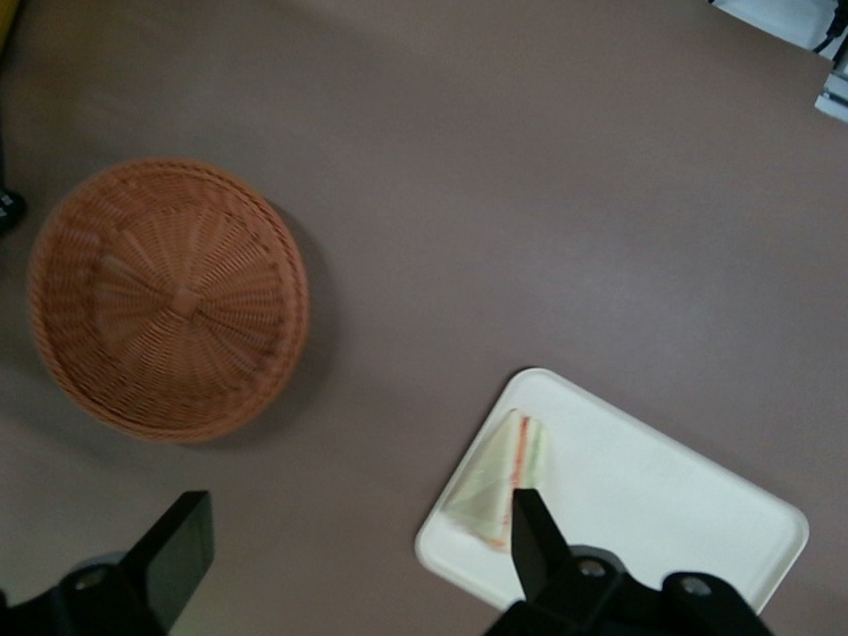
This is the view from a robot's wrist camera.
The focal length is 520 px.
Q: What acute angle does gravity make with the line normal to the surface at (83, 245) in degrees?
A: 54°.
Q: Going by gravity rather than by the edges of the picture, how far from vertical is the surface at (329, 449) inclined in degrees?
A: 90°.
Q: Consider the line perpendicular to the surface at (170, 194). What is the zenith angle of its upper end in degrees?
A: 47°.
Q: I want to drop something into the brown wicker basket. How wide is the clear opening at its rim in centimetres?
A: 28 cm.
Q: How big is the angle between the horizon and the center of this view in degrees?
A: 86°.
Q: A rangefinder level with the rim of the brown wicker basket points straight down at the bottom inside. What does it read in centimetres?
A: 4 cm.
